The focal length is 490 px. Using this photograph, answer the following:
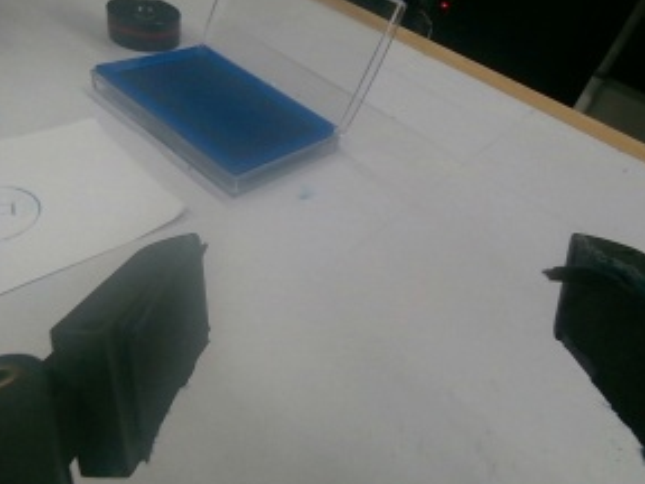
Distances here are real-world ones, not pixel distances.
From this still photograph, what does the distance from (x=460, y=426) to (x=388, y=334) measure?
4.8cm

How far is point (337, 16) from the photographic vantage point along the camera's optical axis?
30.0cm

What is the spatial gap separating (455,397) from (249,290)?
0.325 ft

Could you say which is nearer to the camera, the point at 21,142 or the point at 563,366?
the point at 563,366

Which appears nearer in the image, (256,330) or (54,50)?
(256,330)

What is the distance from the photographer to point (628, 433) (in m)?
0.20

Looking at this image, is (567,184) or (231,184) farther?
(567,184)

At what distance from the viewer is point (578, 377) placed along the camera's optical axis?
0.699 ft

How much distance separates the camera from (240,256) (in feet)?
0.77

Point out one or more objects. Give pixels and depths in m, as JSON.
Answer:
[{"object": "slip", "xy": [5, 220], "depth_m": 0.224}]

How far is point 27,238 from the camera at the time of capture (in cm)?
21.8

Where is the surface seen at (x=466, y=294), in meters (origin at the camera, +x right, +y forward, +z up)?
(0.072, 0.240, -0.026)

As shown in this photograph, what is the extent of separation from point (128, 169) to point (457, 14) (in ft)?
5.79

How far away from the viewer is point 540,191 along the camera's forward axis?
12.87 inches

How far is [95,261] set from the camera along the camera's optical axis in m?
0.22

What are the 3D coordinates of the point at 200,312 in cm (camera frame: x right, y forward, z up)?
(-2.3, 9.4, -1.4)

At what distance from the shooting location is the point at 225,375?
0.19 metres

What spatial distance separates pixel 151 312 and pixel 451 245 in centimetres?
21.6
